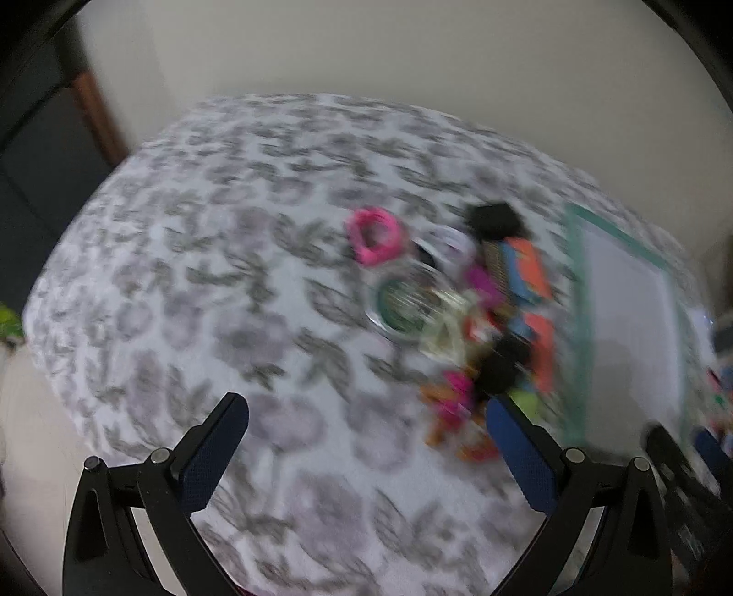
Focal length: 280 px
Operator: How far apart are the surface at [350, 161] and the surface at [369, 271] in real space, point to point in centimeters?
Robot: 17.0
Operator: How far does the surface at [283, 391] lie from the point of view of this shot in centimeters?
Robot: 20.9
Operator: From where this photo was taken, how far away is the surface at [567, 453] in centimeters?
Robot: 6.1
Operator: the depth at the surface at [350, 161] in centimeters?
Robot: 31.9
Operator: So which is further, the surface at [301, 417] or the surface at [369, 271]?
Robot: surface at [369, 271]
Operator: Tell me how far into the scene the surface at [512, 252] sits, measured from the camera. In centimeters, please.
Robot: 24.5
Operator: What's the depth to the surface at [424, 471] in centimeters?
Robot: 18.5
